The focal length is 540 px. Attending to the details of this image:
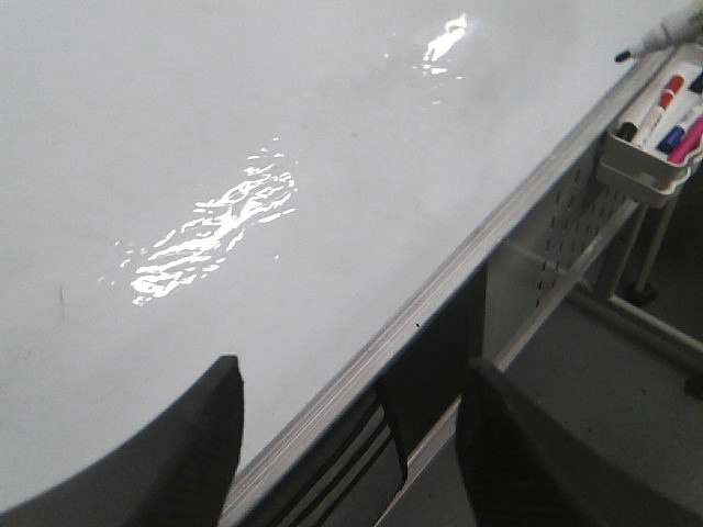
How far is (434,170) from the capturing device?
34.5 centimetres

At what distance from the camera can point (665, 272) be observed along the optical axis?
1.25m

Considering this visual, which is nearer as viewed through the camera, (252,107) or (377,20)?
(252,107)

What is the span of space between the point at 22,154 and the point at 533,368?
1117mm

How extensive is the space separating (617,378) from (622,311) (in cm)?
13.9

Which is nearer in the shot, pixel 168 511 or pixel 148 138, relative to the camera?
pixel 168 511

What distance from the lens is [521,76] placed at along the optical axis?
0.38 m

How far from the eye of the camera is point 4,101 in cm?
23.9

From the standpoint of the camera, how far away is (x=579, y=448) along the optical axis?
81 mm

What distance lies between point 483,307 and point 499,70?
26.5 centimetres

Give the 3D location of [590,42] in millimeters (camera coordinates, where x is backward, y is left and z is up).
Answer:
(-411, -179, 150)

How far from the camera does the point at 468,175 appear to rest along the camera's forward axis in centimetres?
35.7

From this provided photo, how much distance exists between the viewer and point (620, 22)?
0.43 metres

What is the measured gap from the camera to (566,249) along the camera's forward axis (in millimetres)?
711

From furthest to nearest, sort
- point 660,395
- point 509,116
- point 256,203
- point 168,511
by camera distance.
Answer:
point 660,395, point 509,116, point 256,203, point 168,511

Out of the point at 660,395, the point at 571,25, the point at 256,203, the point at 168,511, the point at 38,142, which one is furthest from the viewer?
the point at 660,395

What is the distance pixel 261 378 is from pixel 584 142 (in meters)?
0.29

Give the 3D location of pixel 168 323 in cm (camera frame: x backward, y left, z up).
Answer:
(-26.9, 9.1, -4.0)

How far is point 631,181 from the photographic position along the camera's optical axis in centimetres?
59.3

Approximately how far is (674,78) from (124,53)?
562 millimetres

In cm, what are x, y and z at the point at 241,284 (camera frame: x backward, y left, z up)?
(-28.6, 5.9, -2.3)

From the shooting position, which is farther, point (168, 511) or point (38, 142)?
point (38, 142)

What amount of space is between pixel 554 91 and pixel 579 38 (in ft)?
0.16
